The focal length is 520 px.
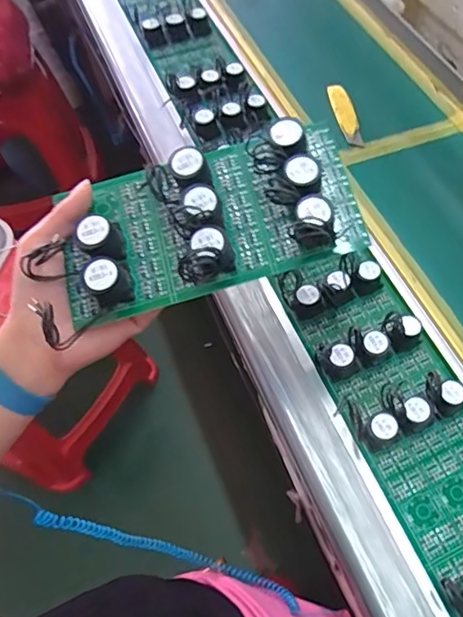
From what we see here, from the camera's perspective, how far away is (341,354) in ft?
1.378

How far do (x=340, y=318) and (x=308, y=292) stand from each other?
0.044 meters

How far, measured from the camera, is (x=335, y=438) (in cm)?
40.1

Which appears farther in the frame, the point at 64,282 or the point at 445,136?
the point at 445,136

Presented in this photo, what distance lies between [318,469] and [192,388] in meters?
0.967

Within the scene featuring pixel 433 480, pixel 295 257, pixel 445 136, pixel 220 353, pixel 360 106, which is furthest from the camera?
pixel 220 353

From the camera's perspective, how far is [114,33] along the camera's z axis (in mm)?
1537

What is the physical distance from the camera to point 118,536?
0.479 metres

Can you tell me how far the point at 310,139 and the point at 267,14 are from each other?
1.705 feet

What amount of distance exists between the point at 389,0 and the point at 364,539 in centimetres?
76.1

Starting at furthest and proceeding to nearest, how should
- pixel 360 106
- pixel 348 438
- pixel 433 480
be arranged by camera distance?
pixel 360 106 > pixel 348 438 > pixel 433 480

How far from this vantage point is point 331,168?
360mm

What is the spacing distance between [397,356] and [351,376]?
1.83 inches

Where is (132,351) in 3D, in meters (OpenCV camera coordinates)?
(-0.206, 0.100, 1.195)

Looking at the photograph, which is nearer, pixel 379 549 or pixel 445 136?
pixel 379 549

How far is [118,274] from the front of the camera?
0.340 metres

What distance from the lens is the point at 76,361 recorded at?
368mm

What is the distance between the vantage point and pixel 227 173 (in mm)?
375

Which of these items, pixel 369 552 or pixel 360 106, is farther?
pixel 360 106

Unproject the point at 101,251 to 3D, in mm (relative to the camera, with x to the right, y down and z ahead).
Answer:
(-79, -36, 352)

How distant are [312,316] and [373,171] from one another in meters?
0.212

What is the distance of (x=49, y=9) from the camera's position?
162.3cm

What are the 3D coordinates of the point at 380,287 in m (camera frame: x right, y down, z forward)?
(0.145, -0.019, 0.477)
